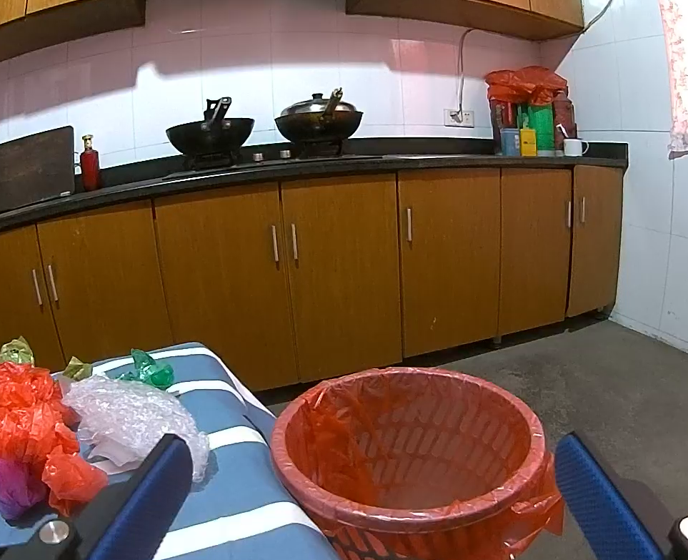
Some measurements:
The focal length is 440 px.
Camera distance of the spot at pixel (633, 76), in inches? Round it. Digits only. 59
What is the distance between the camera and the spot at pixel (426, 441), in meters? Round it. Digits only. 0.55
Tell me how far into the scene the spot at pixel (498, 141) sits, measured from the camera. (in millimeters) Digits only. 1965
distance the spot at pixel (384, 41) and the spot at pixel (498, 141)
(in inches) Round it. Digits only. 28
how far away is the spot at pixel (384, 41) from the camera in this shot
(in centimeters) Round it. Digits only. 180
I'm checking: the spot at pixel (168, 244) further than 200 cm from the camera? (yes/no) No.
